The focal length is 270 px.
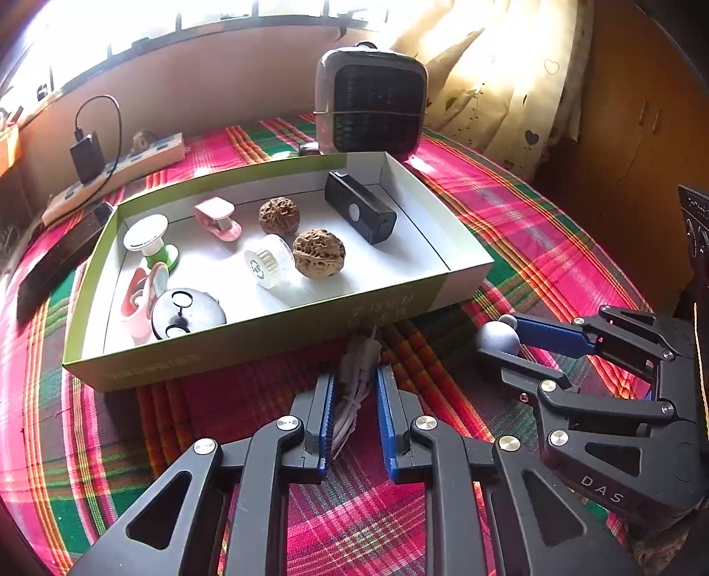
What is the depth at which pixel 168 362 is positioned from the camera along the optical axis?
0.335 ft

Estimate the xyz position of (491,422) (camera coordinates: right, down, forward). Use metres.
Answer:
(0.071, 0.063, 0.119)

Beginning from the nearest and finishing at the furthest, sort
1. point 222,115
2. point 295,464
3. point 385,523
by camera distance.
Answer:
point 295,464
point 385,523
point 222,115

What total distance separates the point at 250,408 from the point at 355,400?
0.049 metres

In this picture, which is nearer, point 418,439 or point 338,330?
point 418,439

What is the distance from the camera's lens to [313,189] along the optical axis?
0.222 metres

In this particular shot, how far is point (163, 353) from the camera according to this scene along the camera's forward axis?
0.096 m

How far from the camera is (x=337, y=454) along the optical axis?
10.6cm

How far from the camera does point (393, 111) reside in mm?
225

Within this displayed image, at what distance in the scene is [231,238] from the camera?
17.0 centimetres

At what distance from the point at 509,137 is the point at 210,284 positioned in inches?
33.47

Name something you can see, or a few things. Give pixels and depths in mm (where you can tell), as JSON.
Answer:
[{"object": "coiled white USB cable", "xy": [356, 376]}, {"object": "dark phone", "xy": [53, 266]}, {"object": "white cap", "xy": [268, 261], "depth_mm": 138}, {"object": "grey fan heater", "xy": [370, 104], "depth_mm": 216}, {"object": "power strip", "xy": [115, 177]}, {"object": "pink clip", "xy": [218, 218], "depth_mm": 157}]

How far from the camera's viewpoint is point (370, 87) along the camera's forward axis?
0.666ft

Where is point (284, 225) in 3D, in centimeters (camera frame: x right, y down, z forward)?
(-4.6, -5.0, 17.1)

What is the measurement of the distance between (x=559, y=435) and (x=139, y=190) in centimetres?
40.8

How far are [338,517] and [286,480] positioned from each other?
1.97 inches

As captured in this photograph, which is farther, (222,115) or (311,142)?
(222,115)

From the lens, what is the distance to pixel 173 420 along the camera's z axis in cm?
10.3
